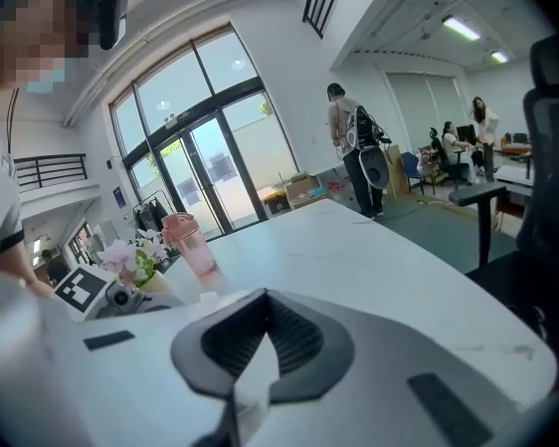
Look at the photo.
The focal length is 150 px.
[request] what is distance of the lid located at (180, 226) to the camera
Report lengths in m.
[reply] 0.33 m
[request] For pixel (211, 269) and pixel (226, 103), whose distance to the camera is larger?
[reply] pixel (226, 103)
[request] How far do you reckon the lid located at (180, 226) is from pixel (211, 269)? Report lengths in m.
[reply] 0.15 m
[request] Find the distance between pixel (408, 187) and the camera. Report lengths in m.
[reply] 2.30 m
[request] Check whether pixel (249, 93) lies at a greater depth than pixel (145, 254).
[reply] yes
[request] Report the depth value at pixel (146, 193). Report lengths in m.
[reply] 2.57 m
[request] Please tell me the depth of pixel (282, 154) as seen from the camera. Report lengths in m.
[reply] 2.56 m
